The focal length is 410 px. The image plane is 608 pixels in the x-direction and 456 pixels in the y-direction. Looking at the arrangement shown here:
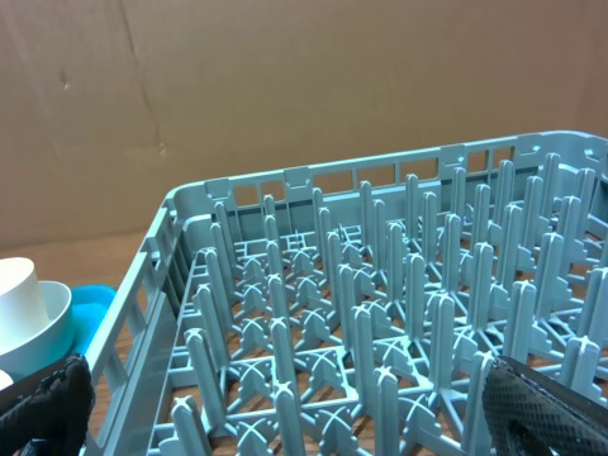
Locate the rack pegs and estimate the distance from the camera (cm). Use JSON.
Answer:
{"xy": [393, 279], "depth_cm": 38.7}

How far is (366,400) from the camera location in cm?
28.6

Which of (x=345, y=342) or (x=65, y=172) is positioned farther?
(x=65, y=172)

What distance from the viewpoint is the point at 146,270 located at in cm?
33.4

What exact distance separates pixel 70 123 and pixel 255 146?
0.258m

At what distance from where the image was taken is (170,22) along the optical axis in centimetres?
50.6

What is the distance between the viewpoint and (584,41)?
0.555 m

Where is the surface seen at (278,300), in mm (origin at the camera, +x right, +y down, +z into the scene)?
(-20, 54, 305)

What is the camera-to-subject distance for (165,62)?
20.74 inches

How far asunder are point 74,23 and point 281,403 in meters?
0.533

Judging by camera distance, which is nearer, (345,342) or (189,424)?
(189,424)

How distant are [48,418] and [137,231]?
0.596 m

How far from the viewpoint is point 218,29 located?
0.514 m

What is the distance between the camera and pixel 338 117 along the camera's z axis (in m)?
0.576

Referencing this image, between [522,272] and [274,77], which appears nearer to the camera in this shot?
[522,272]

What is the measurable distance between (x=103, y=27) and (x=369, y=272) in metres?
0.446

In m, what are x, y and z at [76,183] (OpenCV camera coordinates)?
(-0.338, -0.067, 0.593)

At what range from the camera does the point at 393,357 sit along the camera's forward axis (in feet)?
1.066
